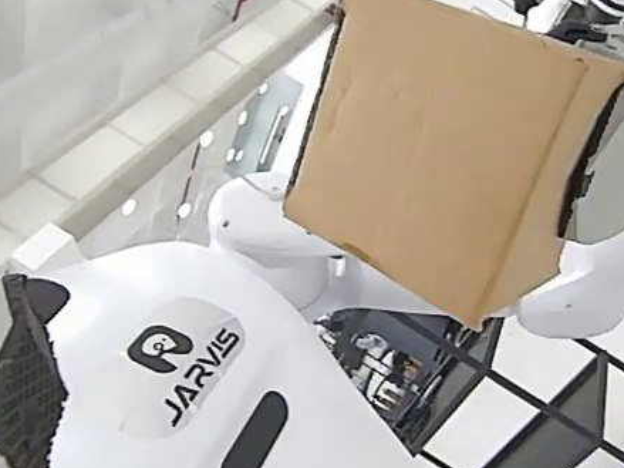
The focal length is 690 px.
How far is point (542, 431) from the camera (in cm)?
201.1
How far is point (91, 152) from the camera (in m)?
5.693
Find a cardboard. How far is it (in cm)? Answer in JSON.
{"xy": [454, 125], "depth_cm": 18.4}
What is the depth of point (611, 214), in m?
0.237
